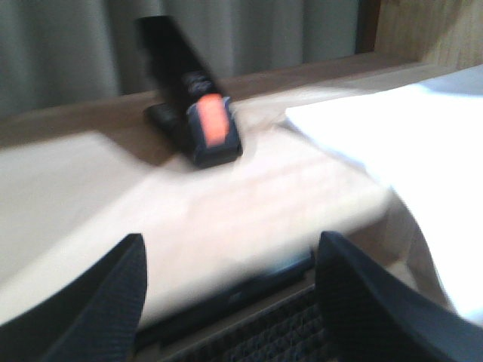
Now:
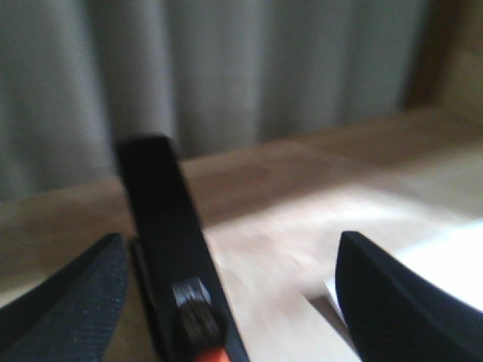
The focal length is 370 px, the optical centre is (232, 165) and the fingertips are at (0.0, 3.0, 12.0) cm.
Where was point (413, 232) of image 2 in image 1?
[348, 99]
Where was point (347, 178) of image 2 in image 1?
[303, 84]
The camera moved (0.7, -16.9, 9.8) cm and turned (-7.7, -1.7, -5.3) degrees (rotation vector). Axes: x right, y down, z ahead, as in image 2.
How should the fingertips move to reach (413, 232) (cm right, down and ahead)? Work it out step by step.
In image 1: (348, 99)
Lens distortion: small
Corrected for the turn = (348, 99) rotated by (7.7, 1.7, 5.3) degrees = (372, 57)
Disparity in y = 57 − 232 = -175 px
Pixels from centre = 57 − 165 = -108 px
Depth = (focal length × move down − pixels from centre × move ahead) / disparity = (370 × (-16.9) − (-108) × 9.8) / (-175) = (-6253 − (-1058.4)) / (-175) = -5194.6 / (-175) = 29.7 cm
Right of the camera ≈ 14.3 cm
Down from the camera ≈ 5.3 cm
From the fingertips = (right, down, depth) − fingertips = (14.3, 5.3, 29.7) − (0.0, 3.0, 12.0) = (14.3, 2.3, 17.7) cm
Between the fingers? no
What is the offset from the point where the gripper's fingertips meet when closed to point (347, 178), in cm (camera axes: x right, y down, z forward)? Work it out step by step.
In image 1: (303, 84)
Lens distortion: small
Corrected for the turn = (303, 84) rotated by (7.7, 1.7, 5.3) degrees = (327, 37)
Disparity in y = 37 − 178 = -141 px
Pixels from centre = 37 − 165 = -128 px
Depth = (focal length × move down − pixels from centre × move ahead) / disparity = (370 × (-16.9) − (-128) × 9.8) / (-141) = (-6253 − (-1254.4)) / (-141) = -4998.6 / (-141) = 35.5 cm
Right of the camera = (x − centre x) × depth / focal length = (347 − 232) × 35.5 / 370 = 11.0 cm
Down from the camera = (y − centre y) × depth / focal length = (178 − 165) × 35.5 / 370 = 1.2 cm
From the fingertips = (right, down, depth) − fingertips = (11.0, 1.2, 35.5) − (0.0, 3.0, 12.0) = (11.0, -1.8, 23.5) cm
Between the fingers? no
